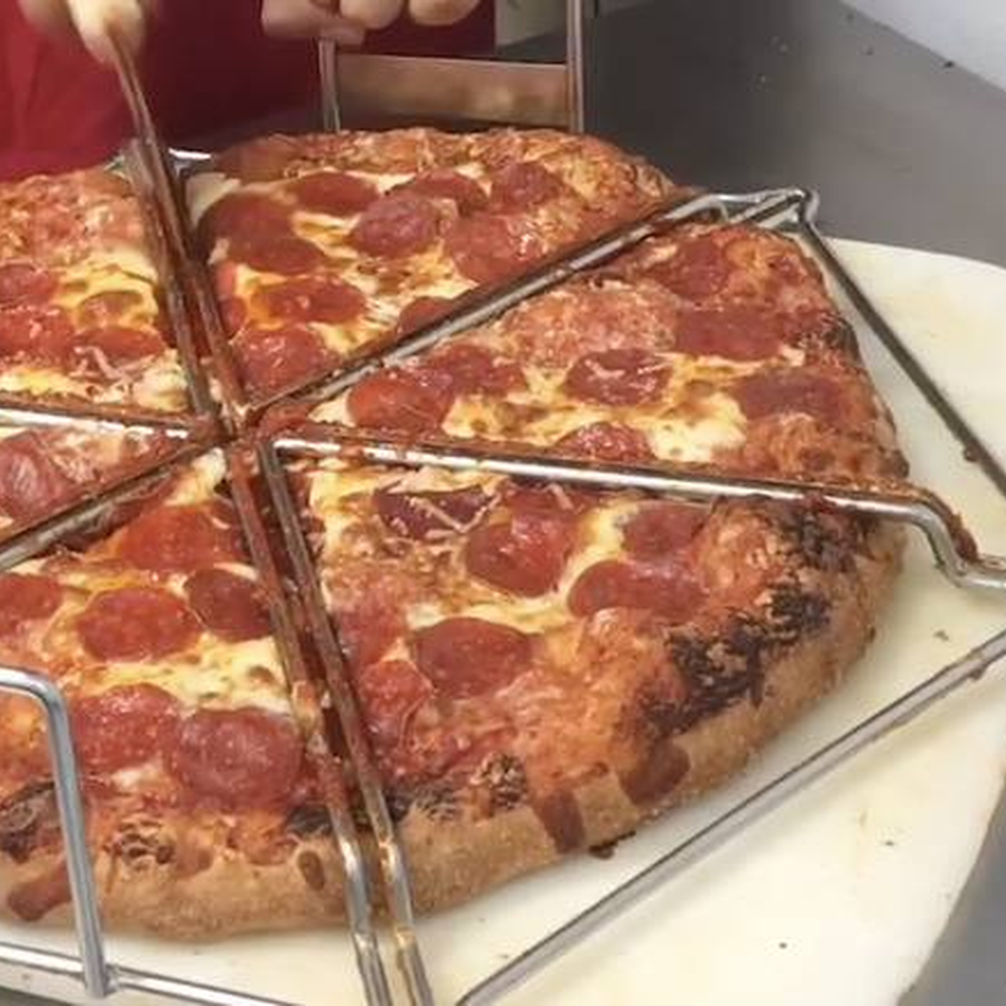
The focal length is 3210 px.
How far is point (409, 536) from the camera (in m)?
1.08
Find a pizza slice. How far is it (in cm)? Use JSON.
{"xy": [129, 720], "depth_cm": 100.6}
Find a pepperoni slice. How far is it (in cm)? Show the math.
Position in the image: (637, 589)
Edge pixels: (570, 586), (706, 593)
Span in the image = sqrt((706 - 570)**2 + (593 - 586)**2) = 136 px
Actual span ~ 4.4 cm
Distance from the camera = focal length * actual span / span in the image = 3210 * 4.4 / 136 = 103.9 cm
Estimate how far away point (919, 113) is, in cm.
140.0
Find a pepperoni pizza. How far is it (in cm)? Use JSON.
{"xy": [182, 579], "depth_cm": 107.3}
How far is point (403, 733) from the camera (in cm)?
99.9
